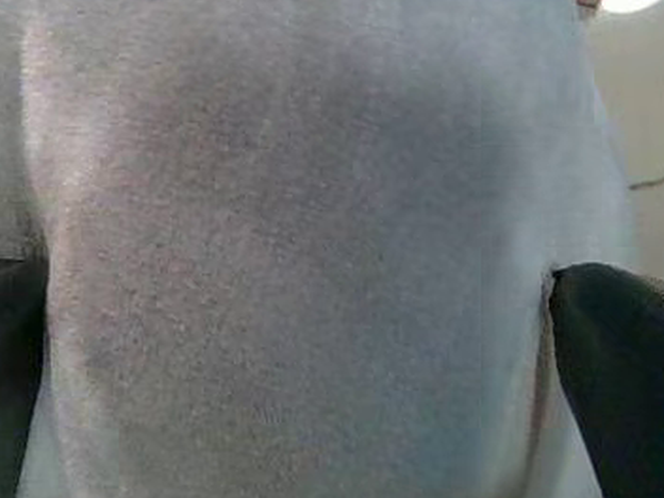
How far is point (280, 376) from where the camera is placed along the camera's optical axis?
3.24 inches

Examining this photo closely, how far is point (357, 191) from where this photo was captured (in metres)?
0.09

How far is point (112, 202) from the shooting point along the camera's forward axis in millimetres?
85

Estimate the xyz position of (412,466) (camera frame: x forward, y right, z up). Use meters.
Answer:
(0.089, 0.009, -0.024)

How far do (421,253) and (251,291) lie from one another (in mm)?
21

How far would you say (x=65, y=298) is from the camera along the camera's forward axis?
0.09 m

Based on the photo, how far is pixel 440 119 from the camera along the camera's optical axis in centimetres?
9.3

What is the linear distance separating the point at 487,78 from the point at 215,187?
0.126 ft

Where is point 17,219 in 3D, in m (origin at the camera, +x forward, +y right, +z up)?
(0.094, -0.040, 0.004)

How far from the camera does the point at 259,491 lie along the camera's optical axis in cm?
8.2

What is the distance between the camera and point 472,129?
0.316 feet

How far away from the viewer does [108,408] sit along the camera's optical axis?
8.3 centimetres

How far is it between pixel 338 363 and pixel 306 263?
11mm

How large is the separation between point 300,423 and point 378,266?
0.75 inches

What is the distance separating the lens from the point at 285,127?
0.277 feet

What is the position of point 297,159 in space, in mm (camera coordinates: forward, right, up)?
(85, -4, 10)

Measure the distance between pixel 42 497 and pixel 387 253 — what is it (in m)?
0.05
